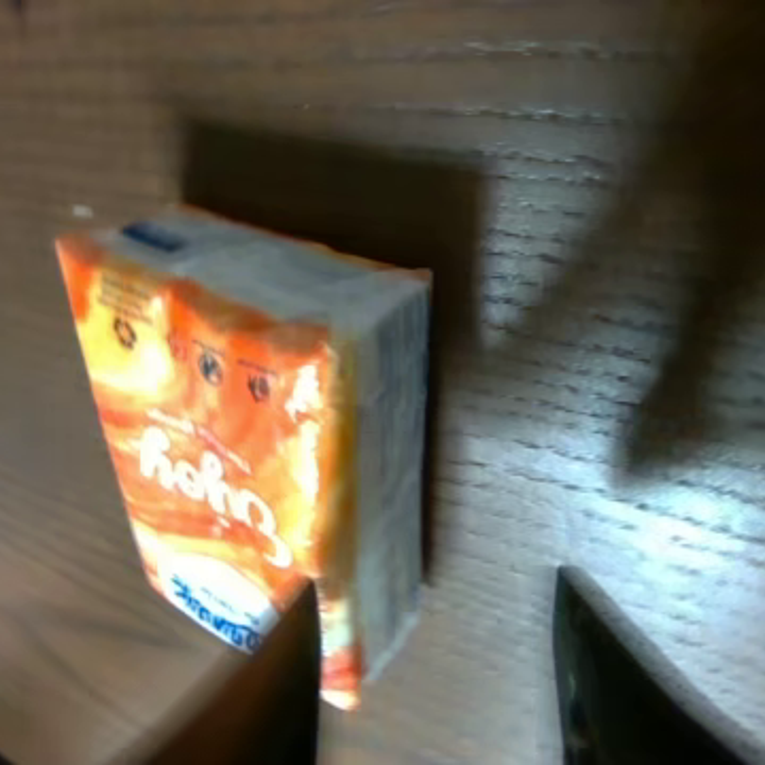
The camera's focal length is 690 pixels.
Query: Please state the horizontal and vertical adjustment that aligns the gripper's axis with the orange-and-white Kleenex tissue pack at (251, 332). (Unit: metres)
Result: To center the orange-and-white Kleenex tissue pack at (251, 332) on the tool axis, the gripper moves 0.021 metres to the left and 0.041 metres up.
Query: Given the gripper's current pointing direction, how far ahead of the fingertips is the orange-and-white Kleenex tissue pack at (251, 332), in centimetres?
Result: Along where the gripper points, the separation between its tips and the orange-and-white Kleenex tissue pack at (251, 332) is 0.7 centimetres.
